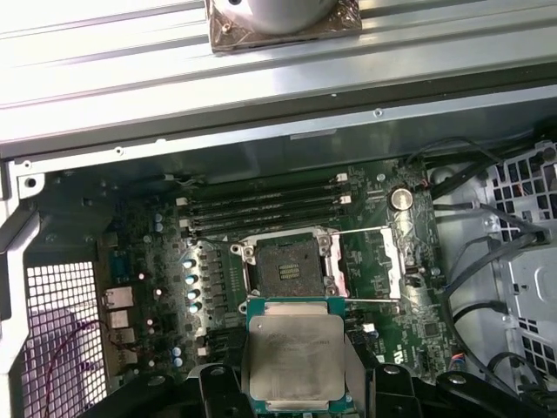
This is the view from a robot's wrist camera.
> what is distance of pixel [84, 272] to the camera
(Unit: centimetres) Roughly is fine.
Roughly 28 centimetres from the viewpoint.
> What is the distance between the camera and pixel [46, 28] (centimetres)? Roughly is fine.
Approximately 37 centimetres.
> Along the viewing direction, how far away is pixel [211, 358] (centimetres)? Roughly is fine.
Around 30 centimetres.
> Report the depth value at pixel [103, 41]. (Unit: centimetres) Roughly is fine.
Around 37 centimetres.
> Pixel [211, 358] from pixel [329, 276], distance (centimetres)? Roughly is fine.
I get 13 centimetres.
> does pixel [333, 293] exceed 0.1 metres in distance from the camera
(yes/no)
yes
